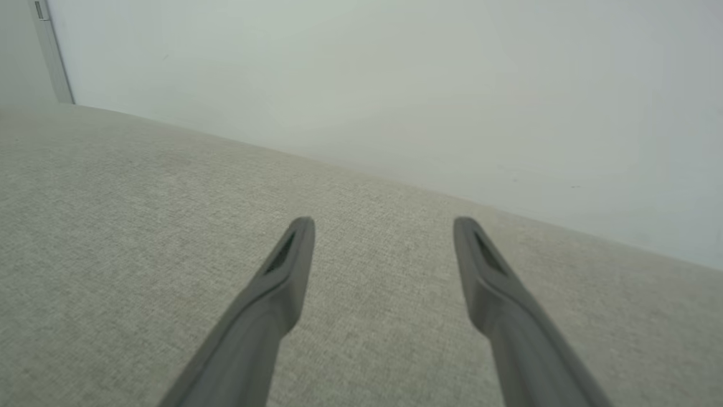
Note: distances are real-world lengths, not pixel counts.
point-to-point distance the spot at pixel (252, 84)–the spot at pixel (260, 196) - 37.1 cm.
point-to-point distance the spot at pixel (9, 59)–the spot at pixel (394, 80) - 79.1 cm.
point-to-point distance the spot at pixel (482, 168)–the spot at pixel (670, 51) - 22.8 cm.
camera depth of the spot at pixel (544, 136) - 41.1 cm.
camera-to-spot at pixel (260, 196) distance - 26.6 cm.
